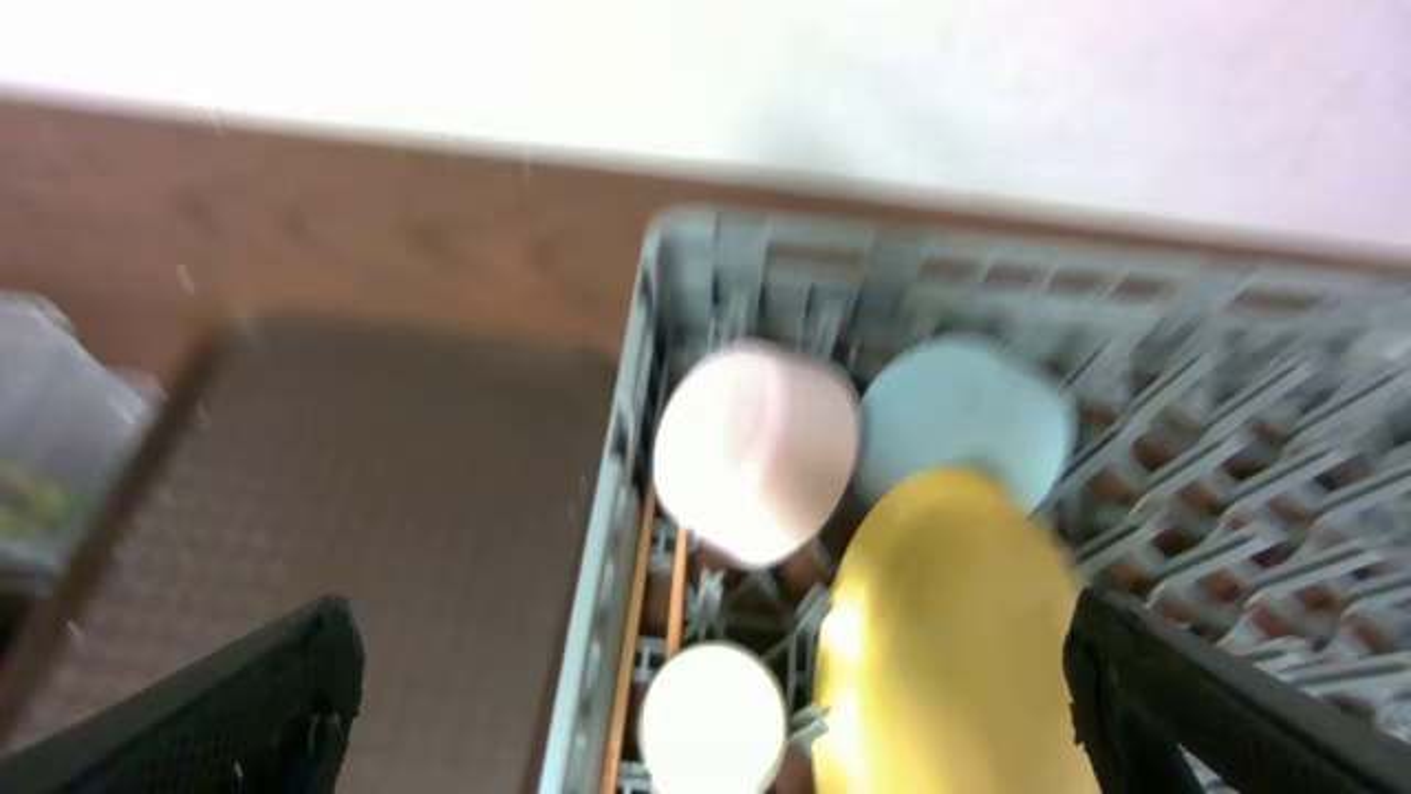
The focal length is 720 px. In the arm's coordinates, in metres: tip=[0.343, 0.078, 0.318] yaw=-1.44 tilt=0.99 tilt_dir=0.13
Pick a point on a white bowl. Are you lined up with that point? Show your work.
White bowl: at (757, 453)
Going straight down, the gripper lands at: (701, 790)
Error right in the image ~ 0.027 m
Error up in the image ~ 0.134 m
Image right, in the arm's axes = (cos(yaw), sin(yaw)) = (cos(-1.44), sin(-1.44)) = (0.130, -0.991)
Image up, in the arm's axes = (-sin(yaw), cos(yaw)) = (0.991, 0.130)
Move = error right * image right + error up * image up = 0.027 * (0.130, -0.991) + 0.134 * (0.991, 0.130) = (0.136, -0.009) m
Target = tip + move = (0.343, 0.078) + (0.136, -0.009) = (0.479, 0.069) m
Length of the move = sqrt(0.136**2 + (-0.009)**2) = 0.136 m
Lined up (within 0.02 m)? 0.136 >= 0.02, so no
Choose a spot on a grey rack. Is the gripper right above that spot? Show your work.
Grey rack: at (662, 265)
Going straight down, the gripper lands at: (701, 790)
Error right in the image ~ -0.023 m
Error up in the image ~ 0.270 m
Image right, in the arm's axes = (cos(yaw), sin(yaw)) = (cos(-1.44), sin(-1.44)) = (0.130, -0.991)
Image up, in the arm's axes = (-sin(yaw), cos(yaw)) = (0.991, 0.130)
Move = error right * image right + error up * image up = -0.023 * (0.130, -0.991) + 0.270 * (0.991, 0.130) = (0.265, 0.058) m
Target = tip + move = (0.343, 0.078) + (0.265, 0.058) = (0.608, 0.136) m
Length of the move = sqrt(0.265**2 + 0.058**2) = 0.271 m
Lined up (within 0.02 m)? 0.271 >= 0.02, so no
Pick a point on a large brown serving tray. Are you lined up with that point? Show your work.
Large brown serving tray: at (331, 508)
Going straight down, the gripper lands at: (701, 790)
Error right in the image ~ -0.229 m
Error up in the image ~ 0.152 m
Image right, in the arm's axes = (cos(yaw), sin(yaw)) = (cos(-1.44), sin(-1.44)) = (0.130, -0.991)
Image up, in the arm's axes = (-sin(yaw), cos(yaw)) = (0.991, 0.130)
Move = error right * image right + error up * image up = -0.229 * (0.130, -0.991) + 0.152 * (0.991, 0.130) = (0.121, 0.247) m
Target = tip + move = (0.343, 0.078) + (0.121, 0.247) = (0.464, 0.325) m
Length of the move = sqrt(0.121**2 + 0.247**2) = 0.275 m
Lined up (within 0.02 m)? 0.275 >= 0.02, so no
